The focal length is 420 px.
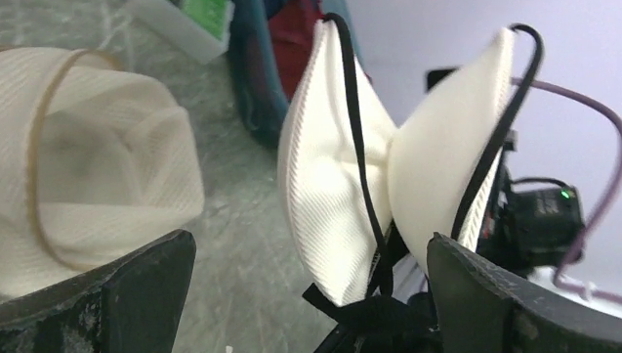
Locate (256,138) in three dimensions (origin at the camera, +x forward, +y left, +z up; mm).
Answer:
(545, 69, 48)

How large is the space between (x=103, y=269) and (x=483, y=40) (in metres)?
0.678

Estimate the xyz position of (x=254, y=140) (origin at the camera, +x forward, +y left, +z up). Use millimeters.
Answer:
(544, 72, 46)

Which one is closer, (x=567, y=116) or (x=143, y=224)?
(x=143, y=224)

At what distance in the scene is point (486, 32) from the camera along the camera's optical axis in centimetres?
64.9

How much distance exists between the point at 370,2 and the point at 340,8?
0.056 meters

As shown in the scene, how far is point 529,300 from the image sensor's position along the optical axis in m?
0.083

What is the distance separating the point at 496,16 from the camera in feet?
2.091

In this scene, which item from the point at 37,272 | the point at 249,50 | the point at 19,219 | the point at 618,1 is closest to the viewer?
the point at 19,219

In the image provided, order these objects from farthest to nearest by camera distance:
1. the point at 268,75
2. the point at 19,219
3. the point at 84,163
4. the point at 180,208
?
the point at 268,75 > the point at 84,163 > the point at 180,208 > the point at 19,219

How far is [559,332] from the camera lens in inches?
2.50

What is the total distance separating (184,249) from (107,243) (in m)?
0.164

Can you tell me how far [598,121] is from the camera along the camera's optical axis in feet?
1.965

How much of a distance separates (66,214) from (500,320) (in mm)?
272

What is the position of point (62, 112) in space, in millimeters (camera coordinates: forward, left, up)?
(355, 205, 52)

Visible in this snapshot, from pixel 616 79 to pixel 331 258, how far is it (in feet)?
1.959

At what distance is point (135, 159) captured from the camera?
376mm

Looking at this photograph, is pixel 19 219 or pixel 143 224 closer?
pixel 19 219

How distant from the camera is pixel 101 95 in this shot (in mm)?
319

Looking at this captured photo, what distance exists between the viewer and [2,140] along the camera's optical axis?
0.779 ft

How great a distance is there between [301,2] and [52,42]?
289 mm

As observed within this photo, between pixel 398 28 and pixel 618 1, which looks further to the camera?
pixel 398 28

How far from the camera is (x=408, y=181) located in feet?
0.649
